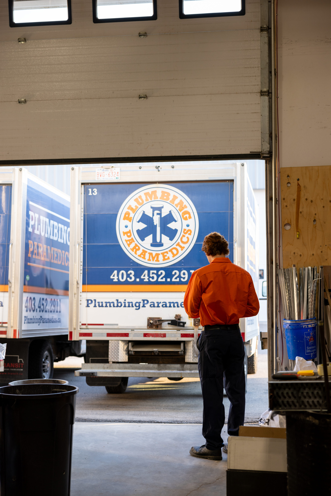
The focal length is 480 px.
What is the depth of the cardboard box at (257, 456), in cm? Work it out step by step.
Endpoints: (227, 452), (286, 455)
True span ≈ 35.2 cm
Span in pixels = √((286 - 227)² + (455 - 452)²) = 59 px
Depth = focal length × true span / span in pixels = 480 × 35.2 / 59 = 286.4 cm
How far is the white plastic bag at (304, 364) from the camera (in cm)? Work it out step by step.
Endpoints: (294, 367), (317, 370)
True span ≈ 18.6 cm
Span in pixels = √((317 - 294)² + (370 - 367)²) = 23 px
Depth = focal length × true span / span in pixels = 480 × 18.6 / 23 = 388.2 cm
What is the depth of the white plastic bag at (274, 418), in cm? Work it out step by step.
Endpoints: (259, 417), (286, 420)
True span ≈ 22.9 cm
Span in pixels = √((286 - 259)² + (420 - 417)²) = 27 px
Depth = focal length × true span / span in pixels = 480 × 22.9 / 27 = 407.1 cm
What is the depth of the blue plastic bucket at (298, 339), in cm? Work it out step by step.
Endpoints: (306, 319), (306, 360)
True span ≈ 34.3 cm
Span in pixels = 360 - 319 = 41 px
Depth = focal length × true span / span in pixels = 480 × 34.3 / 41 = 401.6 cm
